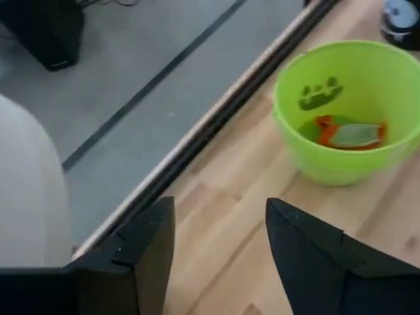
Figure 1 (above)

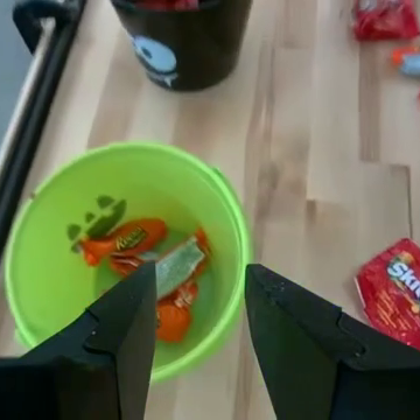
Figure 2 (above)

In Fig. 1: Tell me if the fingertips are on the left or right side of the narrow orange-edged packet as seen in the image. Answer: left
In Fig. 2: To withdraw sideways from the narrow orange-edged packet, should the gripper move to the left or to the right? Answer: right
